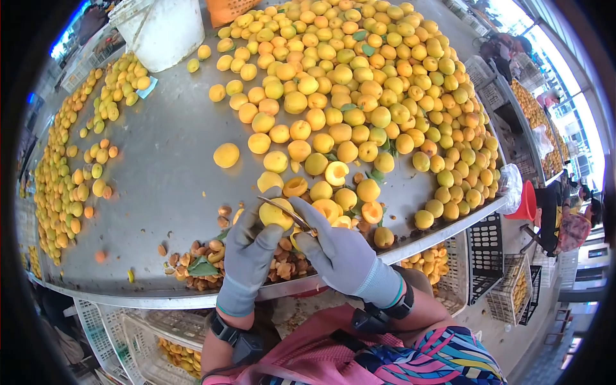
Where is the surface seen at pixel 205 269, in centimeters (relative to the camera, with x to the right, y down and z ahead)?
(-20.7, 13.0, 31.0)

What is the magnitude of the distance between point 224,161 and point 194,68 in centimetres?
33.5

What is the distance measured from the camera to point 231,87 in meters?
0.38

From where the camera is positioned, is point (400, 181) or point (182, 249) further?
point (400, 181)

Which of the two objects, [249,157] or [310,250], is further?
[249,157]

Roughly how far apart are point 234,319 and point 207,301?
0.10 metres

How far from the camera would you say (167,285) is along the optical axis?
311 millimetres

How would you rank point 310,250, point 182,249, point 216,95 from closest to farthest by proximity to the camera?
1. point 310,250
2. point 182,249
3. point 216,95

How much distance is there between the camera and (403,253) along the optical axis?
349mm

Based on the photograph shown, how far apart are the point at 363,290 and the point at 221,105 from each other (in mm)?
479

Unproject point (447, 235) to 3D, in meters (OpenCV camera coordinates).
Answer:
(0.297, 0.081, 0.374)

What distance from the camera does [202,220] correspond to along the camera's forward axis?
0.35m

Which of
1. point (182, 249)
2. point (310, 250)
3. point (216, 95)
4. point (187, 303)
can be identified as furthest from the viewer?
point (216, 95)

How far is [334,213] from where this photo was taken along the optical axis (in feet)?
1.12

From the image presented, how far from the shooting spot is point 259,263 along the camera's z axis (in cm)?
22.2

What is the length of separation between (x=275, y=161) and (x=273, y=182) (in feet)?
0.13

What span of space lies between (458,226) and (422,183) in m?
0.14

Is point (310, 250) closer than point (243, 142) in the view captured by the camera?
Yes

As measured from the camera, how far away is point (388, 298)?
0.21 m

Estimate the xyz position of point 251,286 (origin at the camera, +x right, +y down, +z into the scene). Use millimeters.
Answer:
(-84, 112, 225)

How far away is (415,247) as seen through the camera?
13.93 inches

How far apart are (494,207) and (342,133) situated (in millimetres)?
524

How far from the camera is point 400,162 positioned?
1.461ft
